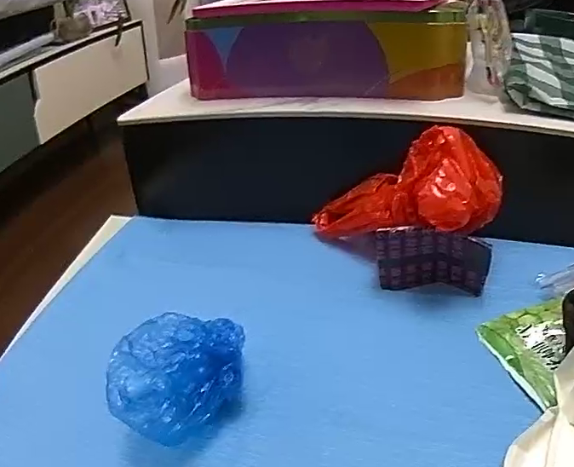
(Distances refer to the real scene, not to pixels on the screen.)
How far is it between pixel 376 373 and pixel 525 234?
185mm

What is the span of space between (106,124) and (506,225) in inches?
74.65

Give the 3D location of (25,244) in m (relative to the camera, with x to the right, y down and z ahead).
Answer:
(-0.712, -0.003, 1.294)

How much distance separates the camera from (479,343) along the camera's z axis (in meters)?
0.300

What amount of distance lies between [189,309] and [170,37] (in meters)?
1.753

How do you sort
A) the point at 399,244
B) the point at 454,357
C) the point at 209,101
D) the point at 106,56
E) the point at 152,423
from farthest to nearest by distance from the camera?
1. the point at 106,56
2. the point at 209,101
3. the point at 399,244
4. the point at 454,357
5. the point at 152,423

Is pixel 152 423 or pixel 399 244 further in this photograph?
pixel 399 244

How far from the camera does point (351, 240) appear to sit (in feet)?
1.358

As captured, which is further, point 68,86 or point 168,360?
point 68,86

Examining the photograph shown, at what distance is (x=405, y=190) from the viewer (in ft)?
1.147

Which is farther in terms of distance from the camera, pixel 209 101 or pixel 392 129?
pixel 209 101

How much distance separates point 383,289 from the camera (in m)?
0.358

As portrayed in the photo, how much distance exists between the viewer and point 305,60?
0.418 m

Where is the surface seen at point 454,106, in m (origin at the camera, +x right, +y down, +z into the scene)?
(0.124, -0.102, 0.386)

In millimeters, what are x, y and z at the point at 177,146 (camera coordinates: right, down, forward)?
(-98, -78, 456)

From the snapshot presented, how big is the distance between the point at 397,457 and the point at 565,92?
12.81 inches

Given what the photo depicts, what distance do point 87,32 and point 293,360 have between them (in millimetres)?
1592

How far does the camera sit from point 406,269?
1.147 feet

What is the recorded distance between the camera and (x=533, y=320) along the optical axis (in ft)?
0.989

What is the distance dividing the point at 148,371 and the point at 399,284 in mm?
185

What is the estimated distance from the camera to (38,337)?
1.165 ft

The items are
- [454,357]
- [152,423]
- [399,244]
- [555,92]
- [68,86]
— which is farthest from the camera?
[68,86]

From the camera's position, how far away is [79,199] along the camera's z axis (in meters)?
1.483
